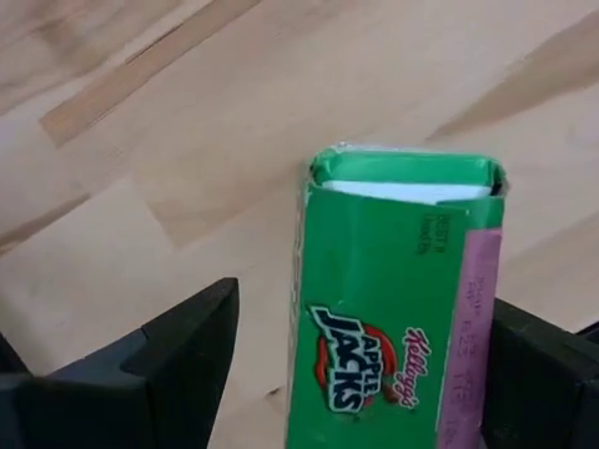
In this photo, of the surface at (491, 241) and the surface at (557, 309), the one closer to the camera is the surface at (491, 241).
The distance between the lens and the surface at (104, 43) is 18.7 centimetres.
Along the camera's viewing axis, the surface at (230, 33) is 18.7 centimetres out.
